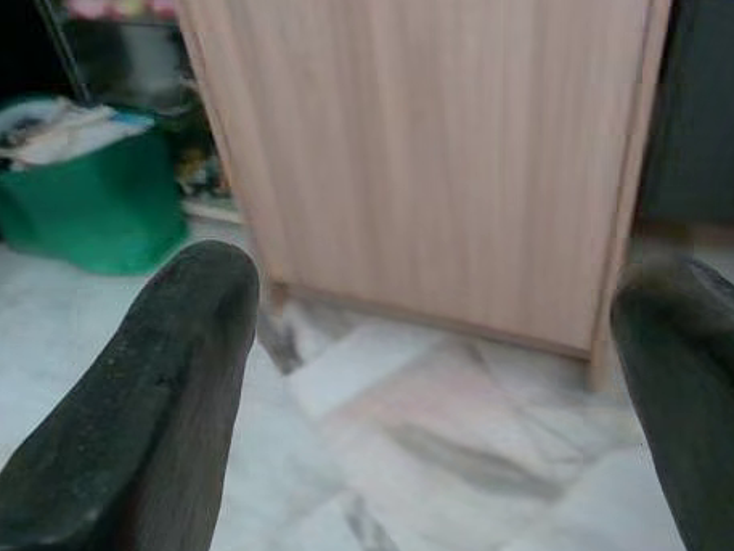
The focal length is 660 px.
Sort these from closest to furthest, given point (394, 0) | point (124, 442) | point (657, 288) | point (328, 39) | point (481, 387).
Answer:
1. point (124, 442)
2. point (657, 288)
3. point (394, 0)
4. point (328, 39)
5. point (481, 387)

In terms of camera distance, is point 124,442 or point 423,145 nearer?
point 124,442

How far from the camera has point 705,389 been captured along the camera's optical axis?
0.249ft

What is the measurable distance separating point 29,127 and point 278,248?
668mm

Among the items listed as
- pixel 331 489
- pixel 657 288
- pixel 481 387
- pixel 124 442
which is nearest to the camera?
pixel 124 442

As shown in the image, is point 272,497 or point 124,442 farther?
point 272,497

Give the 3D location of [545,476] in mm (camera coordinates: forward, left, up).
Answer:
(922, -254, -285)

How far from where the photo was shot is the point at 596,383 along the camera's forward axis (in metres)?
0.999

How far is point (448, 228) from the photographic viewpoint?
2.982 feet

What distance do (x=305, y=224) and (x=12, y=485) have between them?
972 millimetres

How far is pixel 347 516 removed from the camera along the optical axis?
914 millimetres

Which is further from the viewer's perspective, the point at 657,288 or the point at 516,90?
the point at 516,90

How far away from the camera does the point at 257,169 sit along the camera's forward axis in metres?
0.982

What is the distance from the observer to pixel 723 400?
72 millimetres

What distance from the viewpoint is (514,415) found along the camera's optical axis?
3.292 ft

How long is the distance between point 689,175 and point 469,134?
1.129 feet

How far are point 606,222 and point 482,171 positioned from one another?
166 mm

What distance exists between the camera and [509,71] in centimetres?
71.4

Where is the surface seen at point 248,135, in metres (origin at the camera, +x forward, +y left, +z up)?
(0.944, 0.170, 0.201)

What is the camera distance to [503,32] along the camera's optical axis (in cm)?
68.6

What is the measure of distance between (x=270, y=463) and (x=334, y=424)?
0.113 meters

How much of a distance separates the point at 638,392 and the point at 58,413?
78 mm

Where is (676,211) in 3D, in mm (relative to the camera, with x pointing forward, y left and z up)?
(938, -455, 94)
